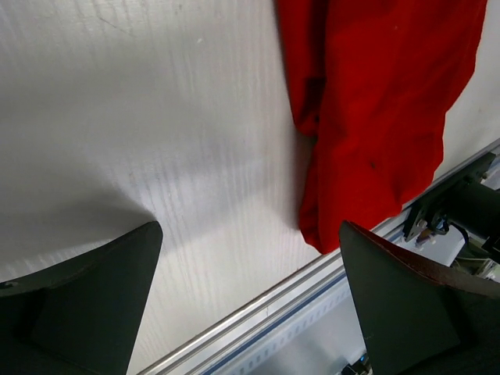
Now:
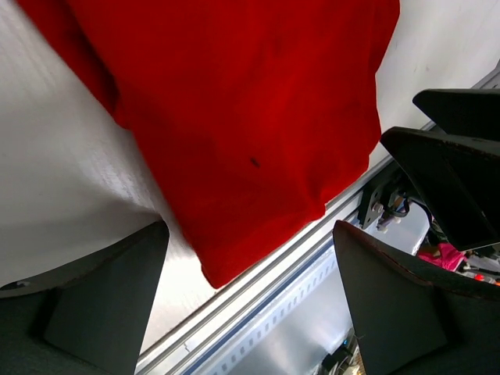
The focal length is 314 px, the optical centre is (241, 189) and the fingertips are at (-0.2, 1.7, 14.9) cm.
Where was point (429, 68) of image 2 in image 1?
[481, 110]
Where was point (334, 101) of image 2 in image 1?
[419, 131]
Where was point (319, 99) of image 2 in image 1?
[409, 128]
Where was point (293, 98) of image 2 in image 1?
[394, 127]
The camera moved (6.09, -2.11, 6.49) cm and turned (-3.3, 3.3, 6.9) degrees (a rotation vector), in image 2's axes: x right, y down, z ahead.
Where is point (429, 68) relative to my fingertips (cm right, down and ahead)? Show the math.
In image 1: (481, 110)
Lens distortion: too large to triangulate
Depth ≈ 28.9 cm
Right of the camera ≈ 17.7 cm
Down from the camera ≈ -11.4 cm
Offset = (right, down, depth) - fingertips = (17.7, -11.4, 28.9) - (-0.2, 1.7, 14.9) = (17.9, -13.1, 14.0) cm
If I closed now, would that point be between the fingertips? no
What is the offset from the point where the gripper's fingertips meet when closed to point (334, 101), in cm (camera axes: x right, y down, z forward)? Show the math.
In image 1: (419, 131)
Lens distortion: small
Without the rotation = (419, 131) rotated by (3.3, -3.3, -6.9) degrees = (389, 94)
Shift in x = 389 - 334 = 55 px
Pixels from centre = 389 - 241 = 148 px
Depth = (focal length × move right - pixels from centre × move ahead) / shift = (314 × 6.09 - 148 × 6.49) / 55 = (1912.26 - 960.52) / 55 = 951.74 / 55 = 17.3 cm
Right of the camera = (x - centre x) × depth / focal length = (334 - 241) × 17.3 / 314 = 5.1 cm
Down from the camera = (y - centre y) × depth / focal length = (101 - 189) × 17.3 / 314 = -4.8 cm
Offset = (right, down, depth) - fingertips = (5.1, -4.8, 17.3) - (-0.2, 1.7, 14.9) = (5.3, -6.5, 2.4) cm
If I closed now, would that point be between the fingertips? no
